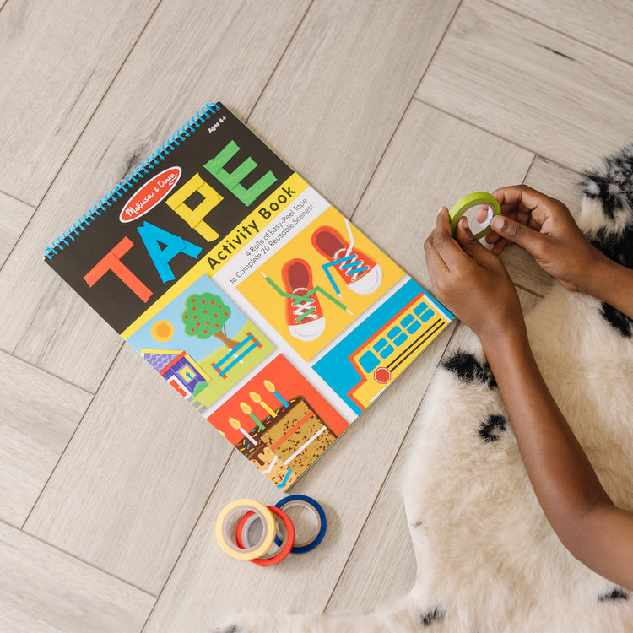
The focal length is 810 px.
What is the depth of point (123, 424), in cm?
89.8
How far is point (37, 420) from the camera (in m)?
0.900
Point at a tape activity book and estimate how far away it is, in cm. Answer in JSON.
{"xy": [247, 293], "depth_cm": 90.6}
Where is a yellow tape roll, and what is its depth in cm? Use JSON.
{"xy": [229, 538], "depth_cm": 85.8}
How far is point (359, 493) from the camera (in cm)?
88.8
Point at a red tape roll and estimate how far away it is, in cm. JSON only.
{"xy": [284, 543], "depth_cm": 86.9}
